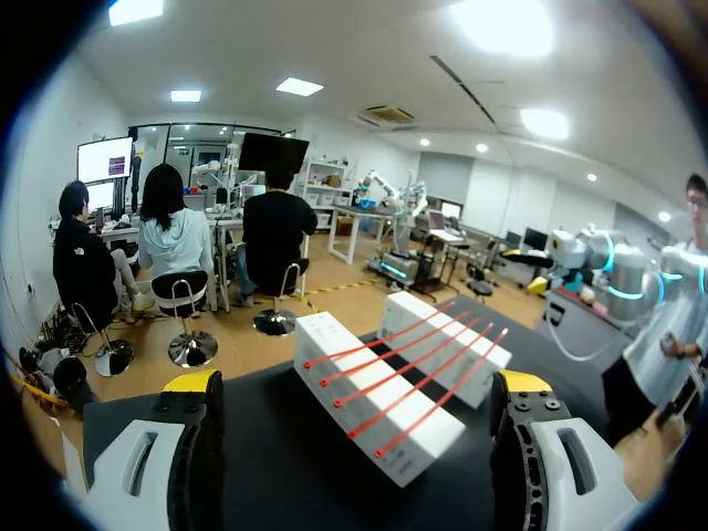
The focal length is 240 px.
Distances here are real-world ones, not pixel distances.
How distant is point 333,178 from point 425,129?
2.15 meters

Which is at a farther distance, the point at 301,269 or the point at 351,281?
the point at 351,281

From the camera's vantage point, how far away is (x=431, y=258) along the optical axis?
2.73 m

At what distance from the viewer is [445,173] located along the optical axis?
5.40 meters

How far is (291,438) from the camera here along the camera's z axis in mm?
258

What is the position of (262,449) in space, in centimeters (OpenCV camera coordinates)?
(-12.9, 23.6, 22.8)

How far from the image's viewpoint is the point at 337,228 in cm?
488.5

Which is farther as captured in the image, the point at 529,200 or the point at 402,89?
the point at 529,200

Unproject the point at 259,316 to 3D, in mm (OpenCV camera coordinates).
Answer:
(-806, 351, 1755)

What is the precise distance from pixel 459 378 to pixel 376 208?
11.301ft

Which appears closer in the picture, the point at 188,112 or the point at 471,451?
the point at 471,451

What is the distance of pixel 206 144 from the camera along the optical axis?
399.2 centimetres

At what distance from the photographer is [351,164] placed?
16.011ft

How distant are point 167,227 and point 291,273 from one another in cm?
82.6

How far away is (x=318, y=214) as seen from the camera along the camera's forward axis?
186.43 inches

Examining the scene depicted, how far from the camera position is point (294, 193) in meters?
4.68

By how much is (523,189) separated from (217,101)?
20.891 ft
